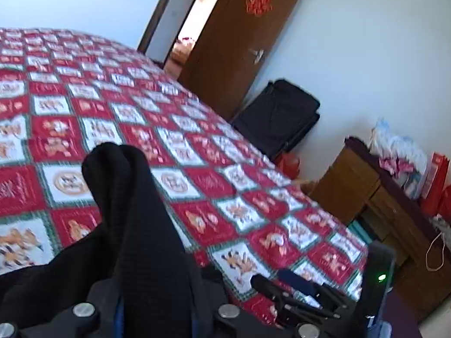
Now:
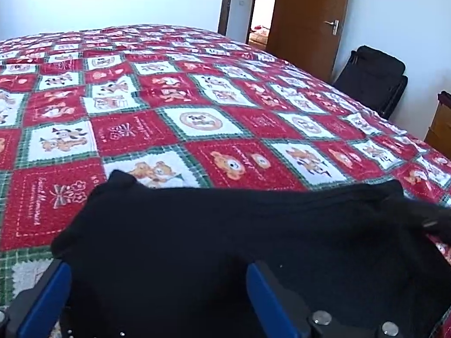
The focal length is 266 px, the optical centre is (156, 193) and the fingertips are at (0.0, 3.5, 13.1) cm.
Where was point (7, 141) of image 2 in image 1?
out of view
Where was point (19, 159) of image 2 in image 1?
out of view
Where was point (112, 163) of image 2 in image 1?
out of view
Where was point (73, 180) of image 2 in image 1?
out of view
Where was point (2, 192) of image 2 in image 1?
out of view
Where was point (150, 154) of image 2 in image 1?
[22, 219]
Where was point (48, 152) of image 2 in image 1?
out of view
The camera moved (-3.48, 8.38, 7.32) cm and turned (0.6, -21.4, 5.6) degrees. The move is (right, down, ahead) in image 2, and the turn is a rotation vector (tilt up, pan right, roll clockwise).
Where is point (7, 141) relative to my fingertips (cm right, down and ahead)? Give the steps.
In image 1: out of view, so can't triangulate
Estimated depth: about 25.7 cm
Right of the camera: about -16.5 cm
Down from the camera: about -5.7 cm
From the fingertips = (right, down, depth) - fingertips = (-16.5, -5.7, 25.7) - (0.0, 3.5, 13.1) = (-16.5, -9.2, 12.6) cm
Is that point where the fingertips would close? no
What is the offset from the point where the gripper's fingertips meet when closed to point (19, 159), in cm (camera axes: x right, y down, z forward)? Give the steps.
In image 1: out of view, so can't triangulate
Estimated depth: about 23.6 cm
Right of the camera: about -13.5 cm
Down from the camera: about -3.4 cm
From the fingertips = (right, down, depth) - fingertips = (-13.5, -3.4, 23.6) - (0.0, 3.5, 13.1) = (-13.5, -6.9, 10.5) cm
Is that point where the fingertips would close? no
